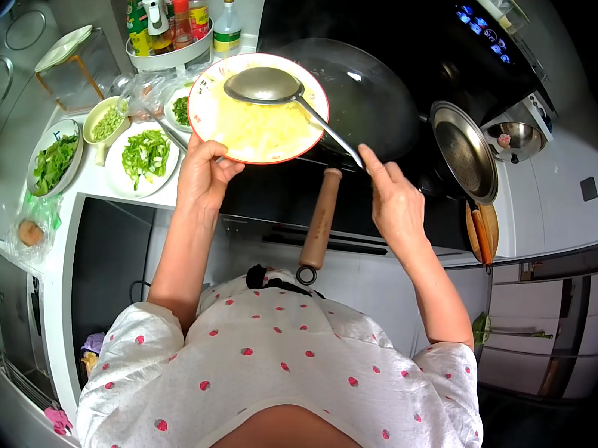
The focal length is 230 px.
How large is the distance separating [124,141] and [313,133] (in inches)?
18.46

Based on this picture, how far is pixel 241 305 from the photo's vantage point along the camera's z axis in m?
0.25

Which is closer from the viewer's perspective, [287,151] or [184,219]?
[184,219]

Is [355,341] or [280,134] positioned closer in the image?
[355,341]

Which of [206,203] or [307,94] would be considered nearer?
[206,203]

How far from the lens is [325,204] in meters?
0.32

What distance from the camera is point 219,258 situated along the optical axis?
1.12 metres

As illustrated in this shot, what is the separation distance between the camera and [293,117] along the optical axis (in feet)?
0.95

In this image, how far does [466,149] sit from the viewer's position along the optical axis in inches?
22.74

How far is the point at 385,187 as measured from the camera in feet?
0.86

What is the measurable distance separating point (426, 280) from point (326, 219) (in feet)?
0.53

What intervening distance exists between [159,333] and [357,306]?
132.1 centimetres

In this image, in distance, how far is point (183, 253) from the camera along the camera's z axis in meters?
0.25

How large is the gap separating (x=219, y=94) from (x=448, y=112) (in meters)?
0.64

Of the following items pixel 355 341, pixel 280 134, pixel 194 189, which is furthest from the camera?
pixel 280 134

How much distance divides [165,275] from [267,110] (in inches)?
9.75

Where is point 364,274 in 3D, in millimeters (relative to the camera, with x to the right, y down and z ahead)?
(417, 317, 1397)

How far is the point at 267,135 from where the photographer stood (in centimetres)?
28.7

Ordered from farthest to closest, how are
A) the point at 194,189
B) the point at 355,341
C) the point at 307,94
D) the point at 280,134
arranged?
the point at 307,94, the point at 280,134, the point at 194,189, the point at 355,341

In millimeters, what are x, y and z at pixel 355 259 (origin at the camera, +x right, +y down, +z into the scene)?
(361, 222, 1419)

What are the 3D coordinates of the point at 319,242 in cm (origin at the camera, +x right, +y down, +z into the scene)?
(2.8, 2.4, 30.3)

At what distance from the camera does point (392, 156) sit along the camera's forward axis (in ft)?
1.45

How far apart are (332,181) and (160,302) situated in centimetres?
29.6
